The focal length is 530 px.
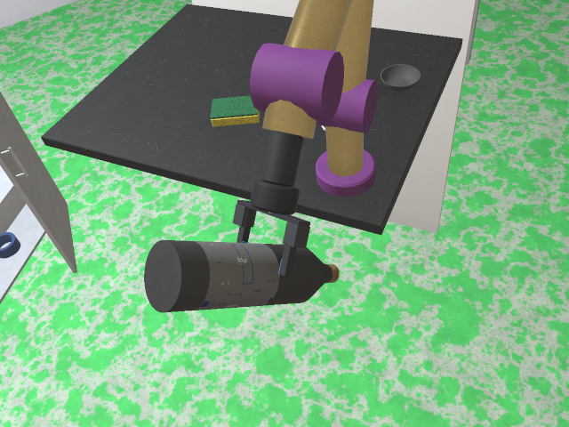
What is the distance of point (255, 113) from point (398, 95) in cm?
34.3

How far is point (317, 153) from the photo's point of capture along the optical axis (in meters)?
1.153

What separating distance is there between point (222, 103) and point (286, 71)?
2.007 ft

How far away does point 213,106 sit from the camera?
49.62 inches

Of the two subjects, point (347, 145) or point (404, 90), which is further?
point (404, 90)

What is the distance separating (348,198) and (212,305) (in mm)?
466

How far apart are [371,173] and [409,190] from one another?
0.937 meters

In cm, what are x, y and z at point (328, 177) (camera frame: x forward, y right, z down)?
(104.9, 8.7, -7.1)

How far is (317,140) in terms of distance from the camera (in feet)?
3.879

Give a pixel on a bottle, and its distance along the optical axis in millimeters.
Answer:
(228, 276), 661 millimeters

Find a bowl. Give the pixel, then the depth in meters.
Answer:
(400, 76), 1.299 meters

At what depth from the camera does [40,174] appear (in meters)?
2.074

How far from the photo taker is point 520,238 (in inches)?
77.96

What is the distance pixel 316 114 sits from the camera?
690 millimetres

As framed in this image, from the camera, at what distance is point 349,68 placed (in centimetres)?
89.3

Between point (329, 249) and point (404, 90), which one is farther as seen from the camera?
point (329, 249)

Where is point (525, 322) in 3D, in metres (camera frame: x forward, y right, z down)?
(1.752, 0.797, 0.360)

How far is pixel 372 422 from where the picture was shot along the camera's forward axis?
5.206 ft

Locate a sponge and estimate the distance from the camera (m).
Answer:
(234, 111), 1.238 m

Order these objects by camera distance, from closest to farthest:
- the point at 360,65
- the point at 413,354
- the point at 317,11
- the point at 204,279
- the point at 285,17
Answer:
the point at 204,279 < the point at 317,11 < the point at 360,65 < the point at 285,17 < the point at 413,354
